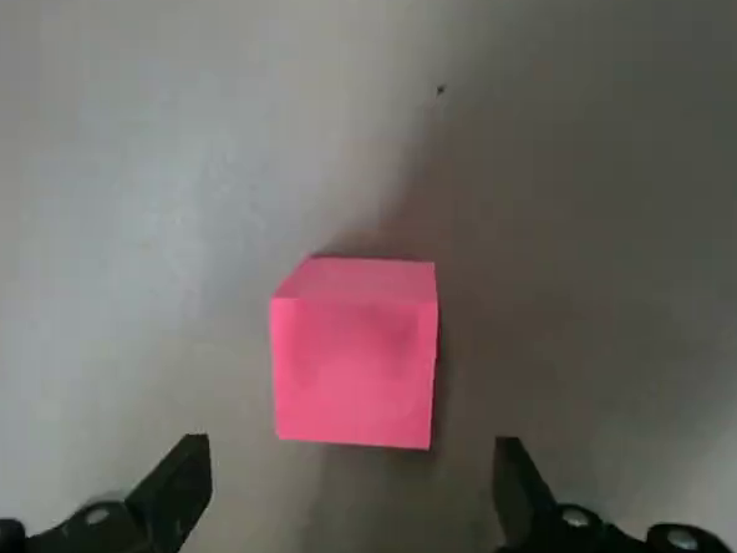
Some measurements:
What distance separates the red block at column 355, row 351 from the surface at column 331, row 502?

14 centimetres

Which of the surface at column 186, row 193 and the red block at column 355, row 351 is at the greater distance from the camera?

the surface at column 186, row 193

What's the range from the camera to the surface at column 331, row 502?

27 centimetres

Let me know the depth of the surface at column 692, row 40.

19 centimetres

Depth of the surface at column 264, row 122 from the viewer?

21 centimetres

